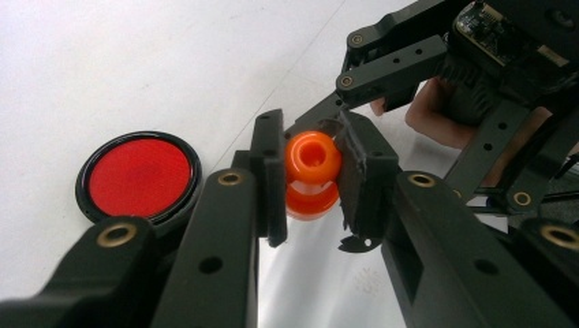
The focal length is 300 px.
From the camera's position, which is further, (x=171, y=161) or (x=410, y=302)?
(x=171, y=161)

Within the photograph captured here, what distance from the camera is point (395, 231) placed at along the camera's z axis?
8.2 centimetres

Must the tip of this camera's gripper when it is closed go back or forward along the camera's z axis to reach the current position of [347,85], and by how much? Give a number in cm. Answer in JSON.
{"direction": "forward", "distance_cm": 2.7}

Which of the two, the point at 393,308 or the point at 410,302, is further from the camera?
the point at 393,308

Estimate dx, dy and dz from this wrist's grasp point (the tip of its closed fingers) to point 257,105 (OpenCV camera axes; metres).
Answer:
(-0.031, -0.042, 0.130)

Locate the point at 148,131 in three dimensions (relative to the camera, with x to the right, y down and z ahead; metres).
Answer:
(-0.092, -0.021, 0.191)

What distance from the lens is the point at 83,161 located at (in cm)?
18.7

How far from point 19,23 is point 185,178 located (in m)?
0.221

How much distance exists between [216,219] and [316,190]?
5.1cm

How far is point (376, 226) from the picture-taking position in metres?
0.091

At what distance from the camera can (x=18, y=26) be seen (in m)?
0.247

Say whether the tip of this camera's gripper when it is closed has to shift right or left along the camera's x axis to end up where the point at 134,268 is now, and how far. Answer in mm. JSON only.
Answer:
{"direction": "left", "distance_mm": 34}

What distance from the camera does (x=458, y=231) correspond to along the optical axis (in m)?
0.061

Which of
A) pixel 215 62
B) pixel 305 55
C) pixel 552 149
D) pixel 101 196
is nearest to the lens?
pixel 552 149

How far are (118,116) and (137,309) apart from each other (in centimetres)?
18.9

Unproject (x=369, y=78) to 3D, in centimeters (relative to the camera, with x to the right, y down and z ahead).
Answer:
(3.6, -3.8, 13.3)

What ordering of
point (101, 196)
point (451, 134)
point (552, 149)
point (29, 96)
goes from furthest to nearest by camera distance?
point (29, 96) → point (451, 134) → point (101, 196) → point (552, 149)

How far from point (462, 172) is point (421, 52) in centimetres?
5.7

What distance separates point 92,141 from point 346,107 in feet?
0.551

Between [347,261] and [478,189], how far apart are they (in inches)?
3.38

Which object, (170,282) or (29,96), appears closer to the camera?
(170,282)

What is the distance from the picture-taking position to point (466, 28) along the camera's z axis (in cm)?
12.5

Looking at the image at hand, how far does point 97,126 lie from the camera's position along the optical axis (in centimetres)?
20.3

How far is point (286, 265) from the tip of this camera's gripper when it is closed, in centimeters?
8.7

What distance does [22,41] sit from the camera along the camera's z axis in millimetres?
238

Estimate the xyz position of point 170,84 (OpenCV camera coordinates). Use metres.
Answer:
(-0.096, -0.064, 0.237)

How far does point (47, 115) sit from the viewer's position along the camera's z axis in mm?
202
